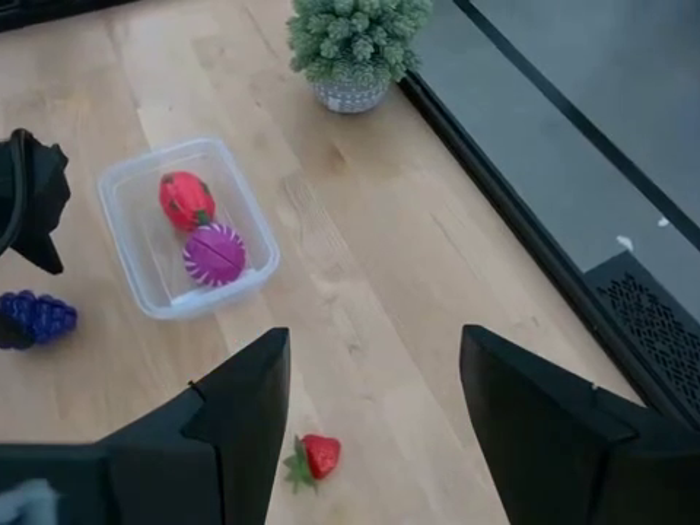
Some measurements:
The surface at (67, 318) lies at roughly 383 mm from the camera.
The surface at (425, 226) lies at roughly 478 mm from the camera.
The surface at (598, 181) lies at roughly 1643 mm from the camera.
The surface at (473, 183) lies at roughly 510 mm from the camera.
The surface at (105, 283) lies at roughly 424 mm from the camera.
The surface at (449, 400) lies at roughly 392 mm from the camera.
